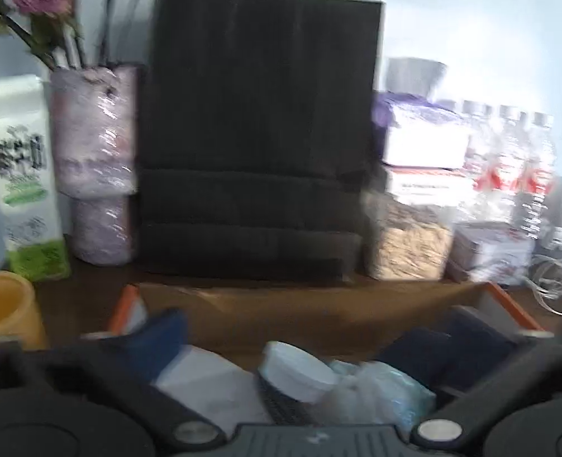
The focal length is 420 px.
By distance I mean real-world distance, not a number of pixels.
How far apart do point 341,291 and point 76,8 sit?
1.252 ft

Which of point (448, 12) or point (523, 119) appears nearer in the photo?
point (448, 12)

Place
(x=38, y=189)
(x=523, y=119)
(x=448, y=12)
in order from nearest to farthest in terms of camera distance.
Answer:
1. (x=38, y=189)
2. (x=448, y=12)
3. (x=523, y=119)

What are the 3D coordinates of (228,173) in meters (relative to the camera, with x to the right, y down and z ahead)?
(-0.059, -0.060, 0.460)

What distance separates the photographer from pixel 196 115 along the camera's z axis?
43.7 centimetres

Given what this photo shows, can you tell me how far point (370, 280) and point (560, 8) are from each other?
0.518 meters

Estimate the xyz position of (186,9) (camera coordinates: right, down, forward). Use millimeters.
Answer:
(-107, -232, 398)

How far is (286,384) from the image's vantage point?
0.211 metres

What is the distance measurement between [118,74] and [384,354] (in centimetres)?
38.0

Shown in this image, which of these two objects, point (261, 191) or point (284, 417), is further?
point (261, 191)

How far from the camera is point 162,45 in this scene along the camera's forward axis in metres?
0.406

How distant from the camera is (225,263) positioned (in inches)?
19.52

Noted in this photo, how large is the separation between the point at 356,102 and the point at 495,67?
0.267 m

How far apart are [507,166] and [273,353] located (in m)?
0.477

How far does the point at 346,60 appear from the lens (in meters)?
0.409

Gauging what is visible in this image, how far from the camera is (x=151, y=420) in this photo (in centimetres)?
6.4

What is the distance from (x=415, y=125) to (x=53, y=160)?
40.9 cm

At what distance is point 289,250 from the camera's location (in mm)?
491

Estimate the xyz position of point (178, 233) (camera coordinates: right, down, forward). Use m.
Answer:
(-0.121, 0.006, 0.482)

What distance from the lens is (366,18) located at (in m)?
0.387

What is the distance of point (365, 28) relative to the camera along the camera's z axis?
0.392m

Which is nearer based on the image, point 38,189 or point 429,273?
point 38,189

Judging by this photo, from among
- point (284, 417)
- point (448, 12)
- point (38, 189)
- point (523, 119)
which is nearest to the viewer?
point (284, 417)
